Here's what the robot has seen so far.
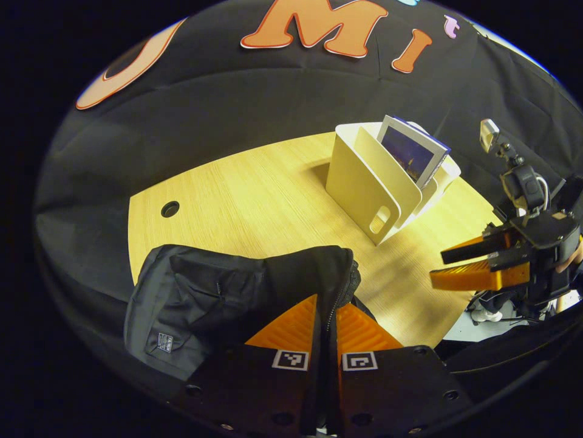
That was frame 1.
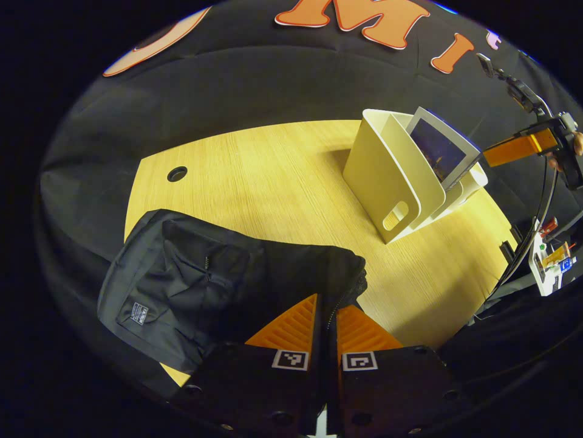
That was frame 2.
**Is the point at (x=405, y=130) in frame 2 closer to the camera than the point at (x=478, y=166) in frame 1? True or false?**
true

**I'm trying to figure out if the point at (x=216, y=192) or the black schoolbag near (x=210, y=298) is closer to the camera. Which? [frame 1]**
the black schoolbag near (x=210, y=298)

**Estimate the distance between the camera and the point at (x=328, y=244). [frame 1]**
roughly 40.7 centimetres

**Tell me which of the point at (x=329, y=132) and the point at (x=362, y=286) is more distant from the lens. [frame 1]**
the point at (x=329, y=132)

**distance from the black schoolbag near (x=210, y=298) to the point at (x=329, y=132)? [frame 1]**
roughly 75.7 centimetres

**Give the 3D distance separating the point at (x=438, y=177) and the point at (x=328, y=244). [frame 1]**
roughly 38.2 centimetres

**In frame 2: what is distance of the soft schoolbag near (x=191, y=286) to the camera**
roughly 27.2 centimetres

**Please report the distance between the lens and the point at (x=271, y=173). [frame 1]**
roughly 55.3 centimetres

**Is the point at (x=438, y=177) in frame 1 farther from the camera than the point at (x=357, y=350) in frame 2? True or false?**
true

